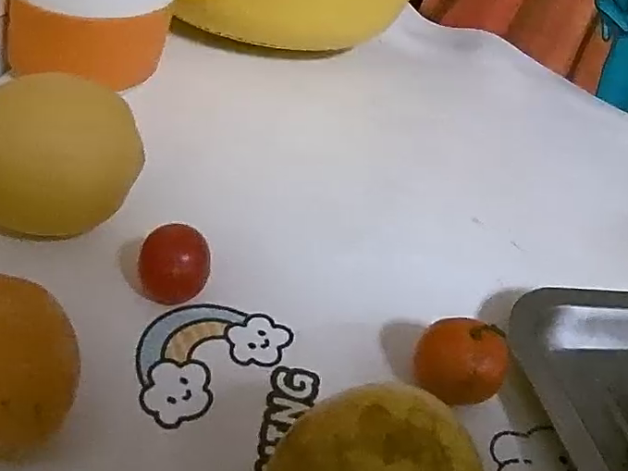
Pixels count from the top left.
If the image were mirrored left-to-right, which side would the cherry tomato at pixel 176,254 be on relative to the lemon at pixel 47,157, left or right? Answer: left
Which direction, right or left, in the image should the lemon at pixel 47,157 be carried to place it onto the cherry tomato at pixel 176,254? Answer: right
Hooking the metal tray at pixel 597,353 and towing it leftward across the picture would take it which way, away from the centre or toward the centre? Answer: toward the centre
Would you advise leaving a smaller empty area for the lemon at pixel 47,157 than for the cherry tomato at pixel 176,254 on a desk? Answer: no
